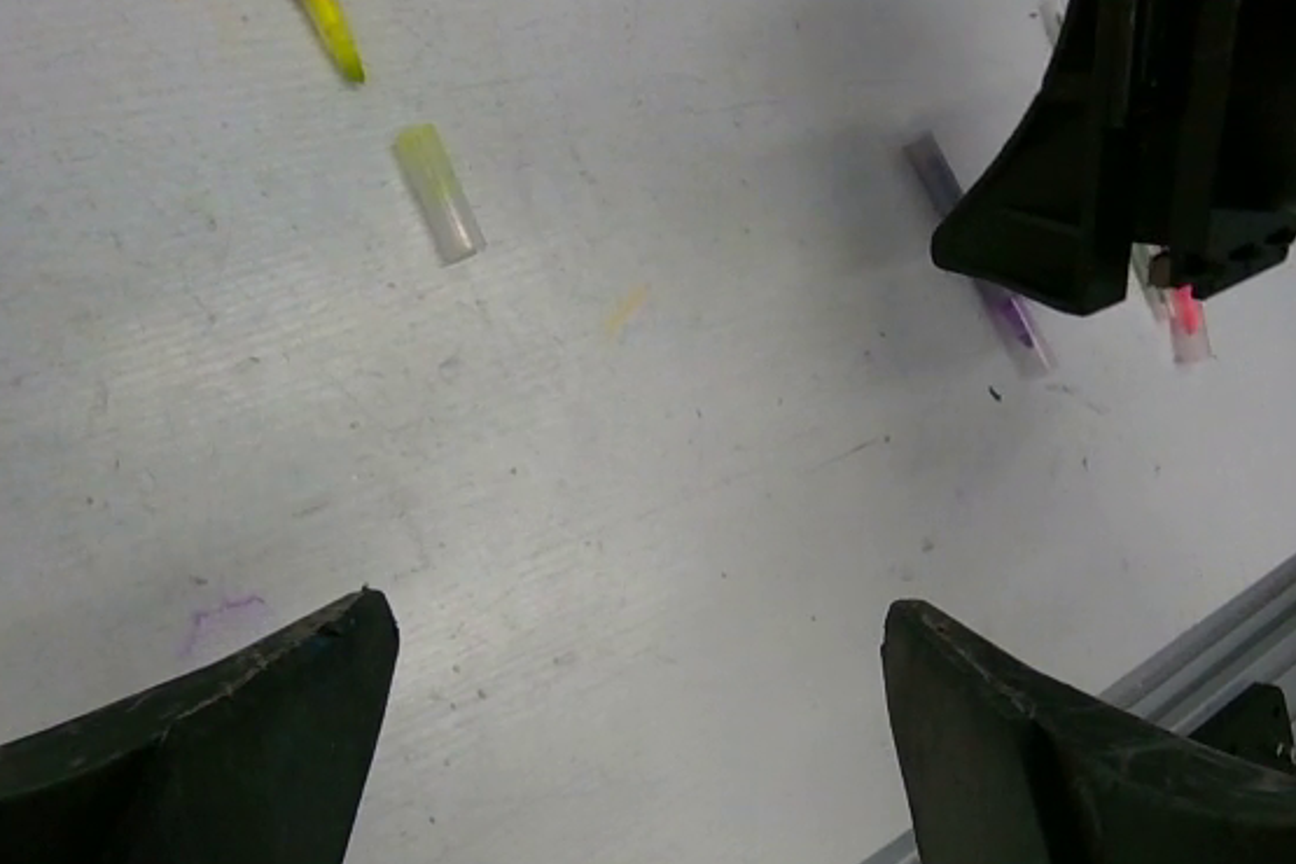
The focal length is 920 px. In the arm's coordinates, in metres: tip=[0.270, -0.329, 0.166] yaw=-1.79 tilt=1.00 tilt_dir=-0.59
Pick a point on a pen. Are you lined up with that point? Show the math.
Pen: pixel (328, 26)
Spot straight below the gripper: (412, 574)
Gap right in the picture ≈ -0.029 m
Gap up in the picture ≈ 0.157 m
Picture right, in the arm's axes = (cos(yaw), sin(yaw)) = (cos(-1.79), sin(-1.79)) = (-0.217, -0.976)
Picture up, in the arm's axes = (-sin(yaw), cos(yaw)) = (0.976, -0.217)
Move = gap right · picture right + gap up · picture up = -0.029 · (-0.217, -0.976) + 0.157 · (0.976, -0.217) = (0.160, -0.006) m
New position = tip + move = (0.270, -0.329) + (0.160, -0.006) = (0.430, -0.335) m
Length of the move = √(0.160² + (-0.006)²) = 0.160 m
Lined up (within 0.02 m)? 0.160 ≥ 0.02, so no
